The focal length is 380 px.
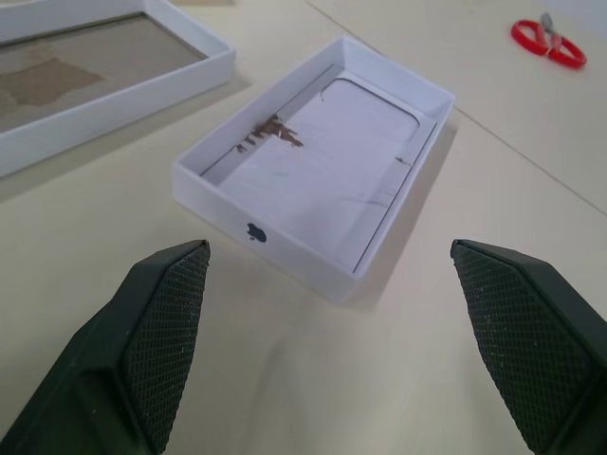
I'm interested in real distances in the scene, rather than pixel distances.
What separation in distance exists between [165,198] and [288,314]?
0.088 m

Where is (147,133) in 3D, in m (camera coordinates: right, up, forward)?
(-0.088, 0.055, 0.217)

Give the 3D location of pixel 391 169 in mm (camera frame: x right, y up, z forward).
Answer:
(62, 39, 249)

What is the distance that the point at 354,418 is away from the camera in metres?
0.149

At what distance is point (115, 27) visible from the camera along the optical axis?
26.5cm

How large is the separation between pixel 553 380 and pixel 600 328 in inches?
0.46

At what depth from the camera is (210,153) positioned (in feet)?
0.669

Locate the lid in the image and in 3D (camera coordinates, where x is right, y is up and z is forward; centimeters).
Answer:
(312, 189), at (0.8, 2.2, 22.1)

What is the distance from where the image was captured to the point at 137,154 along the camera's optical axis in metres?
0.207

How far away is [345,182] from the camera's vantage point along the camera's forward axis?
0.760ft

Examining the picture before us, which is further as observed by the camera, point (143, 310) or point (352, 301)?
point (352, 301)

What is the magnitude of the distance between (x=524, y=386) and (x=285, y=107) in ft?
0.744

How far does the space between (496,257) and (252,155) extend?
167mm

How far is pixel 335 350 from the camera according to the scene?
6.52 inches

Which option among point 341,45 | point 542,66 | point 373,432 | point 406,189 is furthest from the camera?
point 542,66

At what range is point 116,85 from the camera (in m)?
0.233

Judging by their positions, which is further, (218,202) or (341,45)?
(341,45)

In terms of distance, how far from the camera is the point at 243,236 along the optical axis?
0.182 meters
